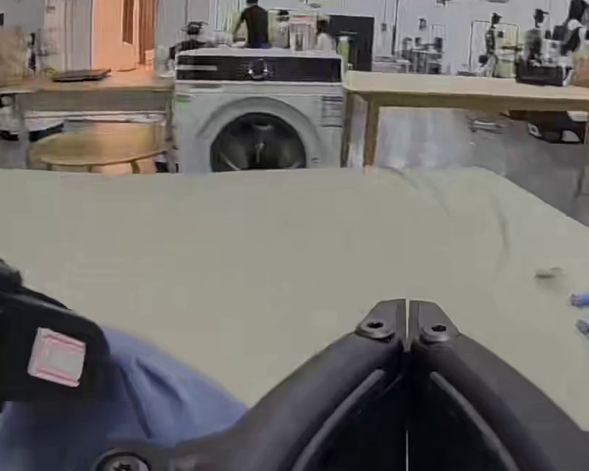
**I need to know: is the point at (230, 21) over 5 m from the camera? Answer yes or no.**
Yes

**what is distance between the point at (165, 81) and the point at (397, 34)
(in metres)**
About 7.31 m

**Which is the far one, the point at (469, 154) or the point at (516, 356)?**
The point at (469, 154)

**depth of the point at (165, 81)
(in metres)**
About 1.44 m

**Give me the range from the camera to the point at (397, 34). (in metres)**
About 7.36 m

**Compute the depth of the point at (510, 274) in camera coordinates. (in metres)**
About 0.55 m

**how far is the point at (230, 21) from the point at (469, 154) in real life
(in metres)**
About 5.67 m

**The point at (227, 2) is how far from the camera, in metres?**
About 6.56 m

